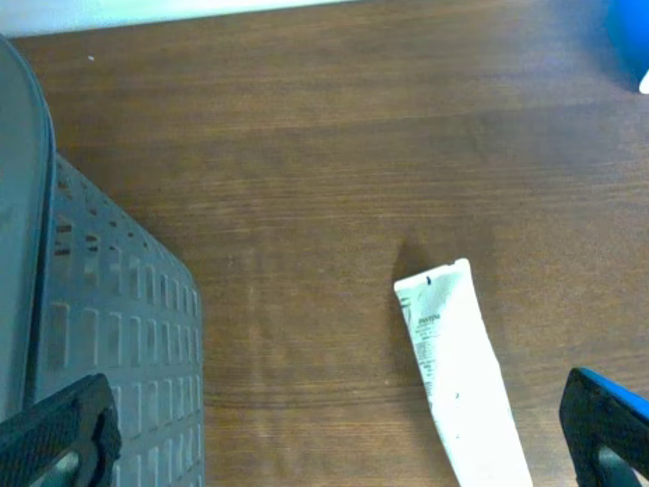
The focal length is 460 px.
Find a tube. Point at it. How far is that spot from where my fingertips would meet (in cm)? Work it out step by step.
Where the fingertips would meet: at (337, 397), depth ≈ 9.5 cm
Tube: at (459, 375), depth ≈ 35.5 cm
Ahead = object depth - fingertip depth = 35.5 - 9.5 = 26.0 cm
Right of the fingertips ≈ 9.2 cm
Down from the fingertips ≈ 7.5 cm
Total distance = sqrt(ahead^2 + right^2 + down^2) = sqrt(26.0^2 + 9.2^2 + 7.5^2) = 28.6 cm
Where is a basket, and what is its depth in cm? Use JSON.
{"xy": [20, 265], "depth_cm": 14.3}
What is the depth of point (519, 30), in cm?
46.9
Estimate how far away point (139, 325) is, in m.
0.266
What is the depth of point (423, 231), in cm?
42.5
